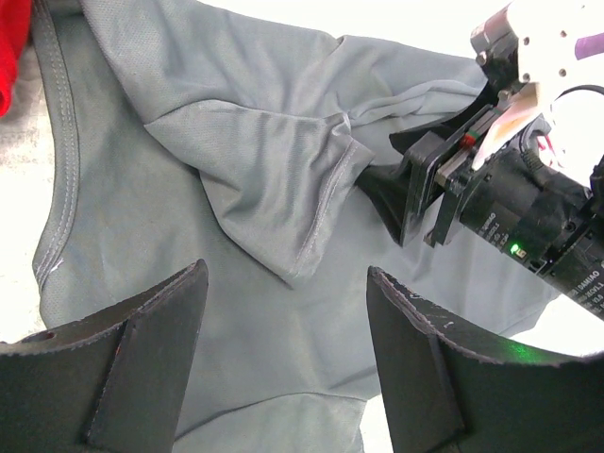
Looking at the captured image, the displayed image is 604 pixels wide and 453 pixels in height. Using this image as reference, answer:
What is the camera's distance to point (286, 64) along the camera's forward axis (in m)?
0.30

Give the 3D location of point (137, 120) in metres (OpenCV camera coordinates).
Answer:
(-0.104, -0.069, 0.234)

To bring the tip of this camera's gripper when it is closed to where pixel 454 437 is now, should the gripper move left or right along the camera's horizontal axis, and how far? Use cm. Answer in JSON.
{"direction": "right", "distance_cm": 3.5}

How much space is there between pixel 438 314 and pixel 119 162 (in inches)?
8.16

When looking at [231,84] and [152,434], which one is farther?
[231,84]

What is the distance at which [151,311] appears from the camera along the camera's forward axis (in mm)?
95

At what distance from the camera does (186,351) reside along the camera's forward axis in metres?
0.12

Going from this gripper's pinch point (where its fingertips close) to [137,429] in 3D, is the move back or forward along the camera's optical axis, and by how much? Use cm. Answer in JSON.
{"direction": "back", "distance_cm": 6.1}

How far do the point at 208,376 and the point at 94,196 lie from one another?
0.14 m

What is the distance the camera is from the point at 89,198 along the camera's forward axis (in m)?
0.22

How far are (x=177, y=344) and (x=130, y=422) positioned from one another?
0.104ft

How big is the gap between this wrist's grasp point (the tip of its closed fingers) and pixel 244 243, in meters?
0.12

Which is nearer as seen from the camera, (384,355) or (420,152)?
(384,355)

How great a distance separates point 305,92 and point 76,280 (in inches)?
8.63

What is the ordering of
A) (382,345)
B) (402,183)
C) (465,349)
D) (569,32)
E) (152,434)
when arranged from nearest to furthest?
(465,349), (152,434), (382,345), (569,32), (402,183)

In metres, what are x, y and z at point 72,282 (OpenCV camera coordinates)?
(-0.130, 0.031, 0.208)

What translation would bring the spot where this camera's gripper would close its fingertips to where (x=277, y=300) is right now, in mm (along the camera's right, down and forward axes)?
(-11, 36, 130)

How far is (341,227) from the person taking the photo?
318mm

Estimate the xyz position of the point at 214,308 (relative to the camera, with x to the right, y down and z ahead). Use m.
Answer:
(-0.059, 0.054, 0.252)

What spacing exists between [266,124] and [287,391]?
0.20m

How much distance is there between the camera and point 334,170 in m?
0.32

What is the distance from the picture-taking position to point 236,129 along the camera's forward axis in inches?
10.13

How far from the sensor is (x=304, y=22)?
0.32 metres

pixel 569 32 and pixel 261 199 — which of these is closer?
pixel 569 32

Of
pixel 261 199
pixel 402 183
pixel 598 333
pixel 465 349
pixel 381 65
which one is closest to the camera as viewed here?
pixel 465 349

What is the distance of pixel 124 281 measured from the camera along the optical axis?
223 millimetres

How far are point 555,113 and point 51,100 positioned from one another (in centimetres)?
57.2
